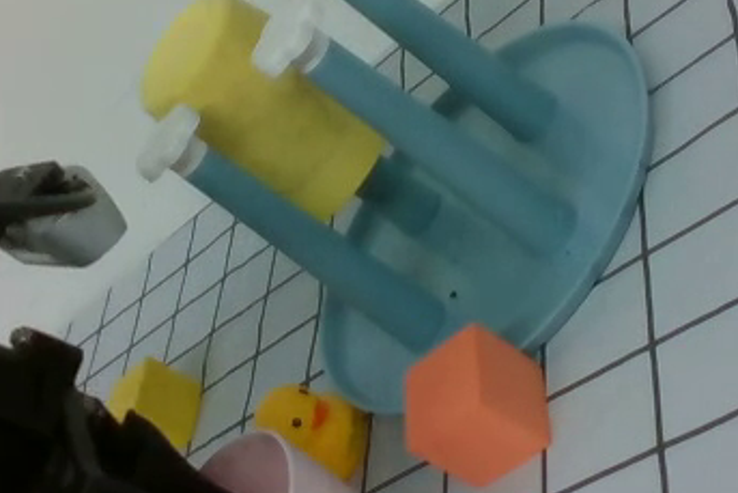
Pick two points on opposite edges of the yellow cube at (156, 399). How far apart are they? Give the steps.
True span: about 4.1 cm
Edge pixels: (119, 381), (196, 419)
Span in the image = sqrt((196 - 119)^2 + (419 - 381)^2) = 86 px
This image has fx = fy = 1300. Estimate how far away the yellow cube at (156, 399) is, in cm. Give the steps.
Distance = focal length * true span / span in the image = 1300 * 4.1 / 86 = 62.0 cm
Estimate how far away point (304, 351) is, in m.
0.588
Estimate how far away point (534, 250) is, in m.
0.473
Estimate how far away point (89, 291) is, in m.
0.830
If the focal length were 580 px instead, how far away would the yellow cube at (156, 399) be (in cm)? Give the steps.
Distance = focal length * true span / span in the image = 580 * 4.1 / 86 = 27.7 cm
